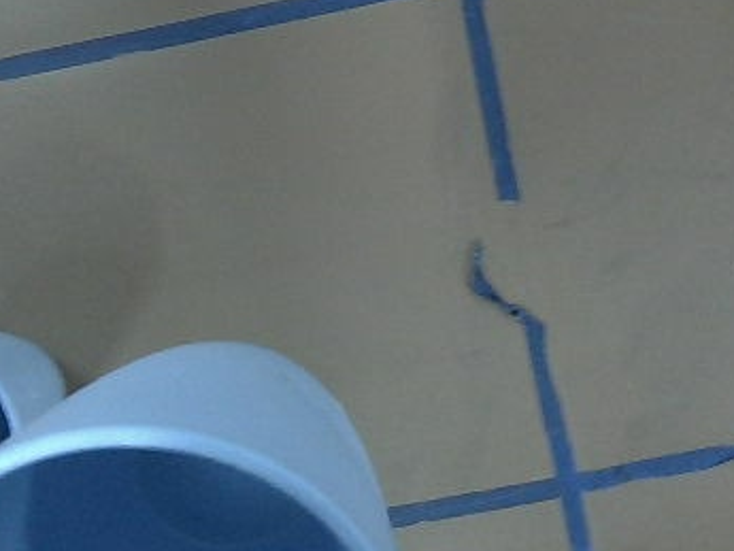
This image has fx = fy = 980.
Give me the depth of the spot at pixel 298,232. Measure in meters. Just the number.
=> 0.446
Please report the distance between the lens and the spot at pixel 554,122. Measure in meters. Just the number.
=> 0.442
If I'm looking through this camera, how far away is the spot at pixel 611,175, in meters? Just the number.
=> 0.444
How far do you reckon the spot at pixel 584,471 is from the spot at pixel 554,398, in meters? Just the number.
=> 0.036
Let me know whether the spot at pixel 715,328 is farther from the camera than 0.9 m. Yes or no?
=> no
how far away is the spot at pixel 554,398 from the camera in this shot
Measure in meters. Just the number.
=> 0.453
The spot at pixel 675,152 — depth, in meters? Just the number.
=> 0.443
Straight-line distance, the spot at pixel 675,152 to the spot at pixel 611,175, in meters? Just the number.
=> 0.030
